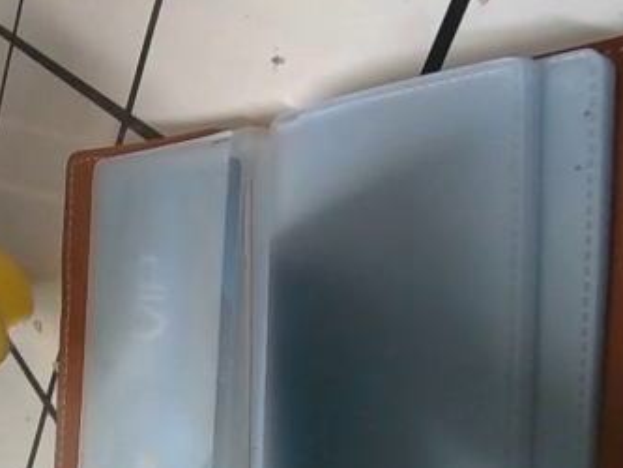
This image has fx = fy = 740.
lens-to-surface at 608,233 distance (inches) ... 4.2
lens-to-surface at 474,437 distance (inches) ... 4.5
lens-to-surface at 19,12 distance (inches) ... 11.0
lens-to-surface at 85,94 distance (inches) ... 9.3
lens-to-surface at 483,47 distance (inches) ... 5.2
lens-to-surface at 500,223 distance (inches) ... 4.5
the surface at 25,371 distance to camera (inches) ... 10.0
